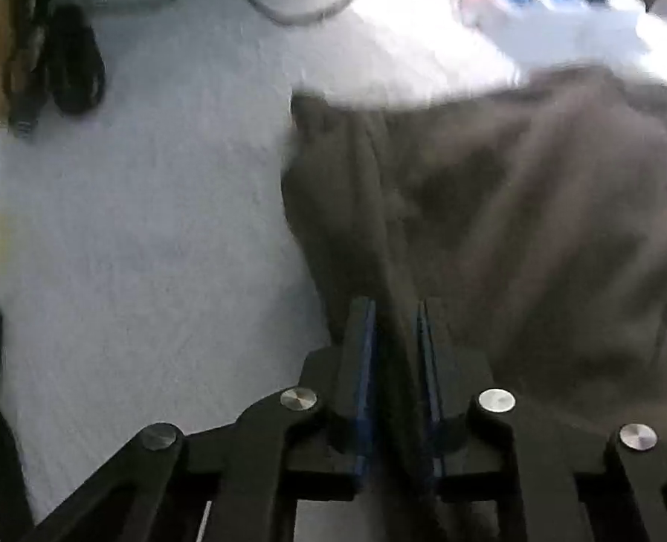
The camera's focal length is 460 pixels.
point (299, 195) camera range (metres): 0.162
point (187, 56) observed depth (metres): 0.216
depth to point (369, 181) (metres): 0.156
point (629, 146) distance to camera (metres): 0.183
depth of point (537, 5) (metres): 0.245
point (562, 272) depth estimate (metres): 0.154
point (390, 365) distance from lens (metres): 0.133
